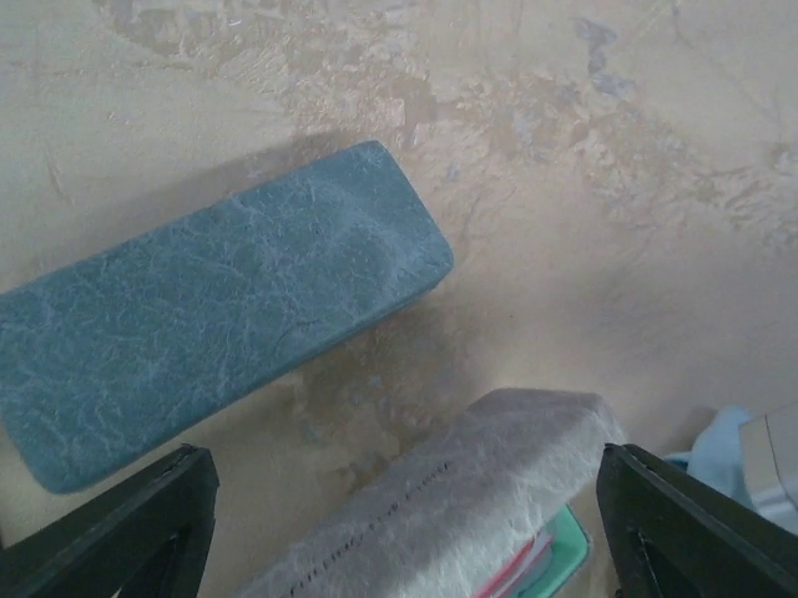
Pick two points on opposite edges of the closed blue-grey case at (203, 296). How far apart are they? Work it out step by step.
True size ~ 6.5 cm
Edges: (163, 226), (256, 388)
Apparent size = sqrt((256 - 163)**2 + (388 - 226)**2) = 187 px
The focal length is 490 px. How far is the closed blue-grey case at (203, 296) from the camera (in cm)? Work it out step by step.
Depth = focal length * true size / apparent size = 490 * 6.5 / 187 = 17.0 cm
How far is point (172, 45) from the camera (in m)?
0.22
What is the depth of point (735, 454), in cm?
23.3
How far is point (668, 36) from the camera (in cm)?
32.9
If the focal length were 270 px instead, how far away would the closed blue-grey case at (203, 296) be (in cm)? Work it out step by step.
Depth = focal length * true size / apparent size = 270 * 6.5 / 187 = 9.4 cm
